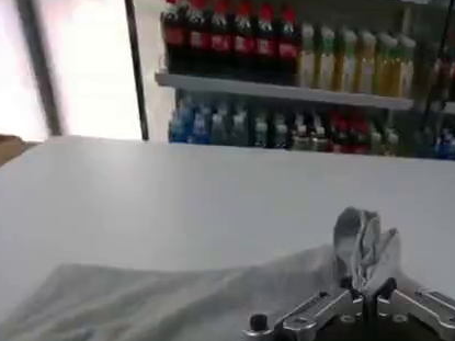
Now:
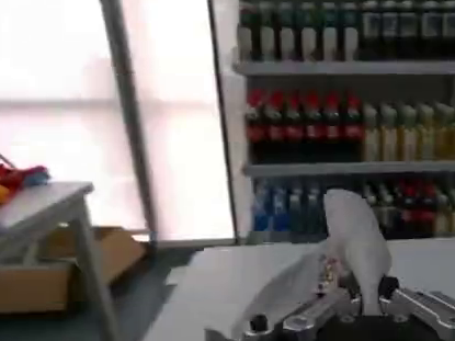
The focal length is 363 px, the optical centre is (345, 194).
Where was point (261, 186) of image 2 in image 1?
[183, 104]
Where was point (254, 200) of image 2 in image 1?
[174, 116]
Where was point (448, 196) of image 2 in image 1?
[383, 135]
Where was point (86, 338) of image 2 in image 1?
out of view
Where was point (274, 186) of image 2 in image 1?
[198, 105]
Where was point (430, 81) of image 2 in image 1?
[380, 11]
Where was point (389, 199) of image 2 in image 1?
[321, 130]
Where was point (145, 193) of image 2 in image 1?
[48, 99]
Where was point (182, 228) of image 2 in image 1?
hidden
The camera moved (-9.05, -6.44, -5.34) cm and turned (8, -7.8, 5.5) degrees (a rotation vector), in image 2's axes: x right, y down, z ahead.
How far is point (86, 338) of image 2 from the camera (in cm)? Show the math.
Match in image 1: out of view, so can't triangulate
Depth by eye ≈ 142.9 cm
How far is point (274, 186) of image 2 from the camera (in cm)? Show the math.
Match in image 1: (198, 105)
Lens distortion: small
Corrected for the turn = (198, 105) rotated by (-8, 7.8, -5.5) degrees = (250, 171)
Parallax in x = 250 − 274 = -24 px
Pixels from centre = 250 − 345 = -95 px
Depth = (focal length × move right − pixels from centre × move ahead) ÷ parallax = (363 × (-9.05) − (-95) × (-5.34)) ÷ (-24) = (-3285.15 − 507.3) ÷ (-24) = -3792.45 ÷ (-24) = 158.0 cm
